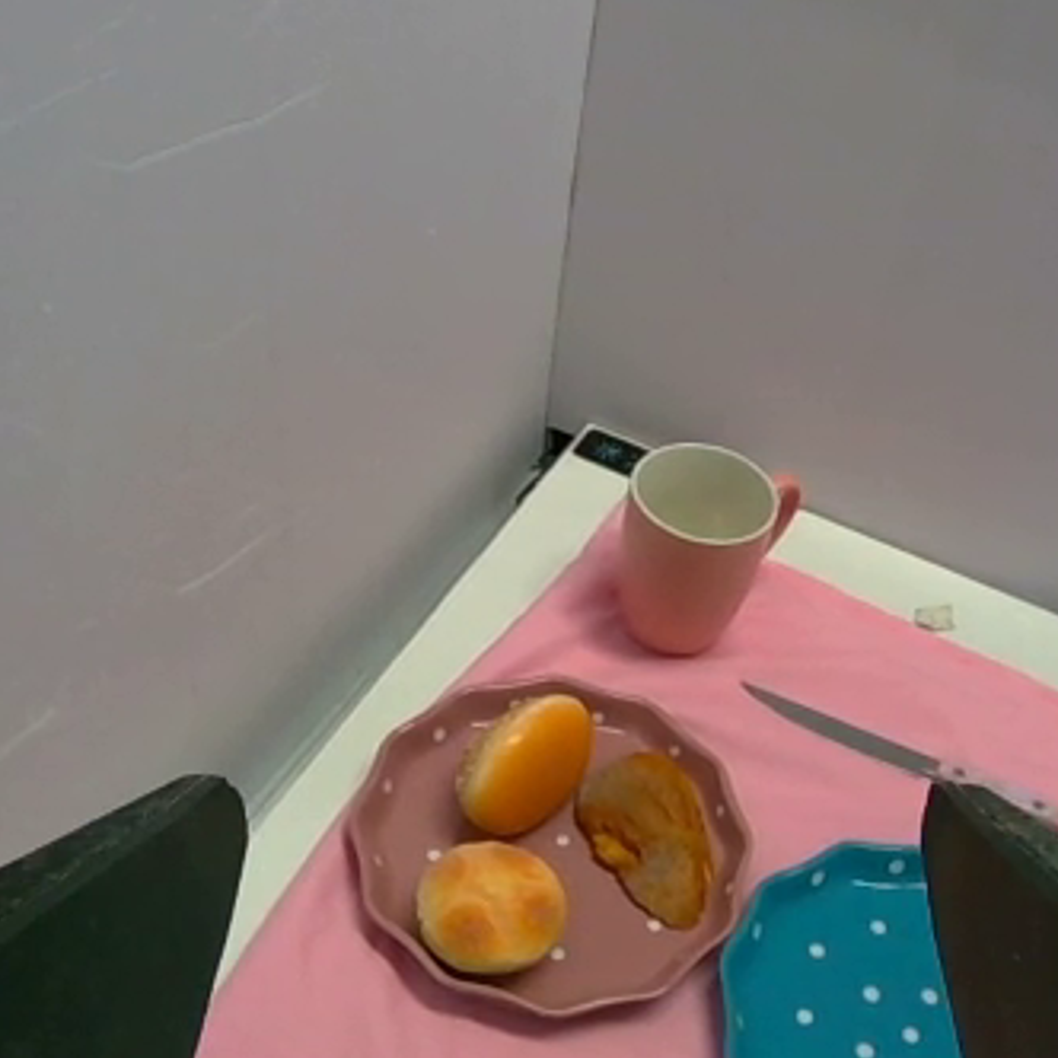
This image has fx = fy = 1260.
To keep the blue white-dotted plate seen at <842, 1043> in view, which half of the photo should you cover, the right or left?

left

Poking the blue white-dotted plate seen at <842, 1043> so it moves toward the image's vertical centre line: left or right side?

right

